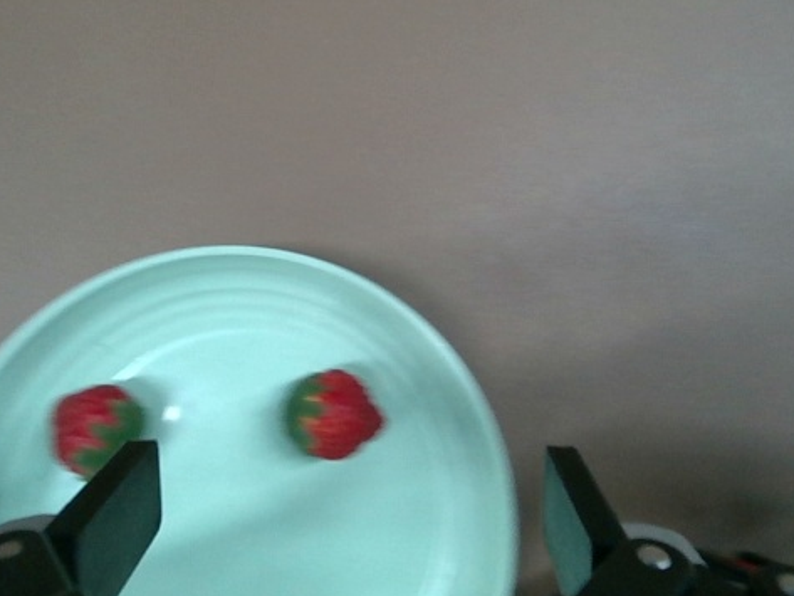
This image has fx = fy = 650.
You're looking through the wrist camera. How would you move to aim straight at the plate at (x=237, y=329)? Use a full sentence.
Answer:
In the plane perpendicular to the gripper's axis, the tool must move to align with the plate at (x=237, y=329) by 4.9 cm to the left and 1.9 cm up.
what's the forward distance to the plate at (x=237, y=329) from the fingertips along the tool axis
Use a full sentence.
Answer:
Moving straight along its axis, the tool tip reaches the level of the plate at (x=237, y=329) after 8.6 cm.
